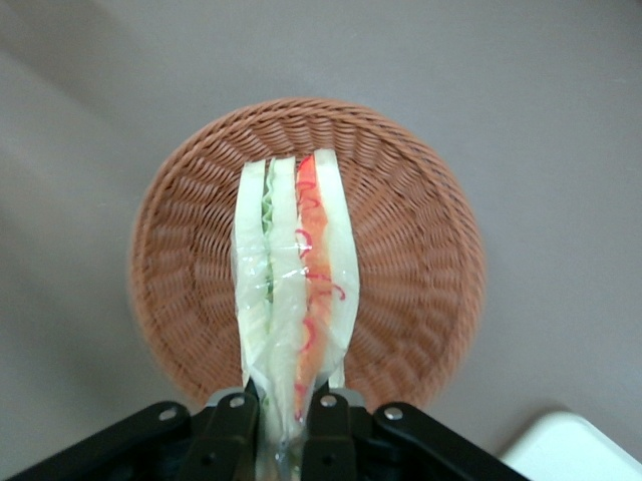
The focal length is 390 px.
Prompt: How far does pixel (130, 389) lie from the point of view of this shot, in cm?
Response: 40

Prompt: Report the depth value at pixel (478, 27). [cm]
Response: 34

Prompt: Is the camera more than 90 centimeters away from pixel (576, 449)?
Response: no

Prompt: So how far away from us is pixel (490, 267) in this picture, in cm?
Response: 36

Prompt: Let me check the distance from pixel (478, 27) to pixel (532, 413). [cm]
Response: 37

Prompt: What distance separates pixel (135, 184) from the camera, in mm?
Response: 374

